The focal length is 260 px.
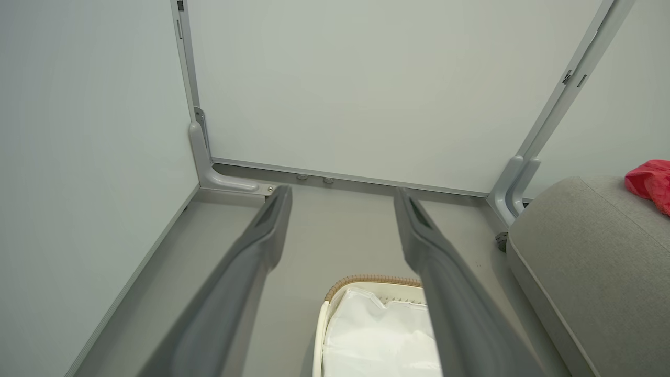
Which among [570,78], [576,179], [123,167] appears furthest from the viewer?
[570,78]

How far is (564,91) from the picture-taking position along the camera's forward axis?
67.8 centimetres

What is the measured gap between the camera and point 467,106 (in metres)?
0.696

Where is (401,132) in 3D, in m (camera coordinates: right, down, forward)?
(0.194, -0.138, 0.740)

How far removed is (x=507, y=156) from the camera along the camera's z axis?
2.580 ft

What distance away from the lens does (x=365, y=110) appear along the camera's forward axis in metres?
0.702

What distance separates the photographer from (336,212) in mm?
789

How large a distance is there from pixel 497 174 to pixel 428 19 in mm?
530

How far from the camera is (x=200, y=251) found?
2.014 feet

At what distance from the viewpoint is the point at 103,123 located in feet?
1.133

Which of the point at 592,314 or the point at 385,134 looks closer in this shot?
the point at 592,314

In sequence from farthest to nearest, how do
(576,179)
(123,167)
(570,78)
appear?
(570,78) > (576,179) > (123,167)

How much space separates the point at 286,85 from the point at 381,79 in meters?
0.244

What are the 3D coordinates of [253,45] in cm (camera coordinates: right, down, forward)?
(-19.5, -32.2, 60.6)

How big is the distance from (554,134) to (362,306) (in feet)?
2.511

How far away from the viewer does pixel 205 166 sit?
653 millimetres

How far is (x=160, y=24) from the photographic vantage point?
43.2 centimetres

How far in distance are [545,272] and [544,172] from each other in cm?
44.6

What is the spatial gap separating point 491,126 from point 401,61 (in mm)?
335

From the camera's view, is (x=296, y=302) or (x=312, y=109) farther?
(x=312, y=109)

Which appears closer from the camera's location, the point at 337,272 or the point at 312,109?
the point at 337,272

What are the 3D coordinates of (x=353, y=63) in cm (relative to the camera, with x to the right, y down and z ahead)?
(4.6, -29.0, 63.1)

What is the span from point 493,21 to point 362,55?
312mm
